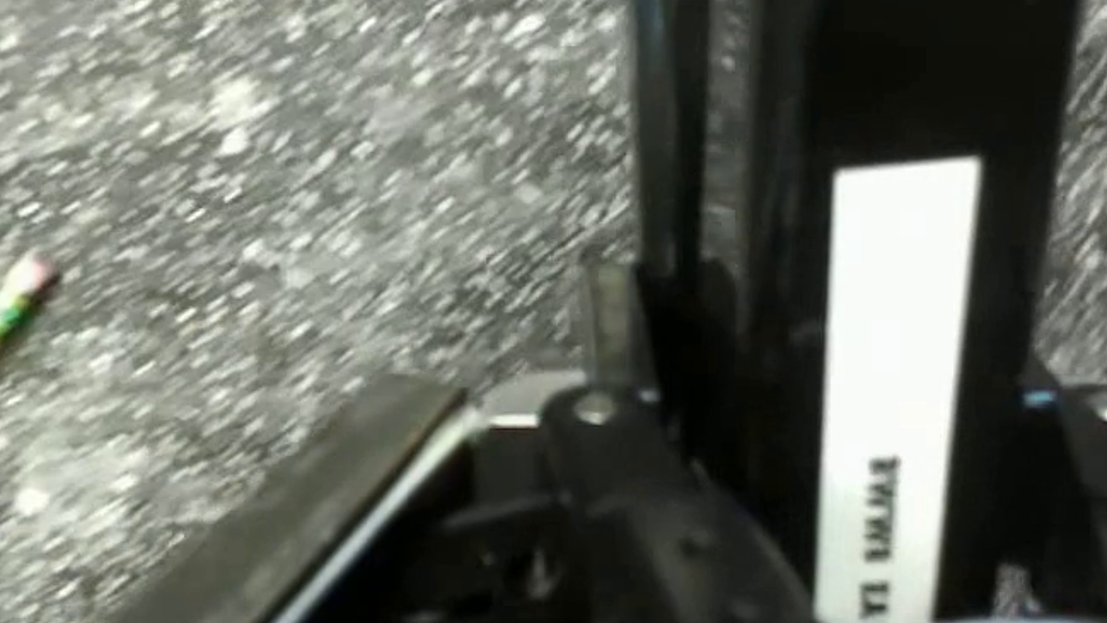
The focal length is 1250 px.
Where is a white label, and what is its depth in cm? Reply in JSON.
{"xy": [901, 217], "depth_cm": 11.0}
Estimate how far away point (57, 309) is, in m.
0.28
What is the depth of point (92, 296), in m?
0.28
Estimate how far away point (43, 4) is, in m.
0.27
